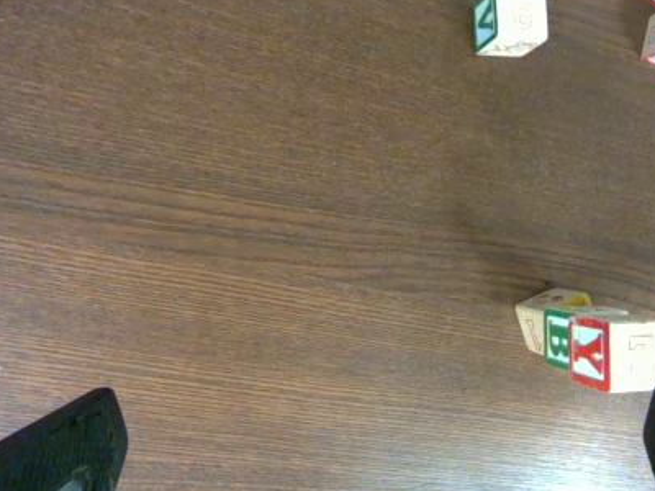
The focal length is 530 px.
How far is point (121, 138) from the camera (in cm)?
26.2
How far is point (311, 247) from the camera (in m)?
0.284
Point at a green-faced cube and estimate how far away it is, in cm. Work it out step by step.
Location: (510, 12)
Edges: (474, 20), (546, 20)
Size in the image = 546 - 474 = 72 px
Physical size ≈ 4.0 cm
Distance from the camera = focal length * physical size / size in the image = 530 * 4.0 / 72 = 29.4 cm
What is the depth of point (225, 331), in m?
0.271
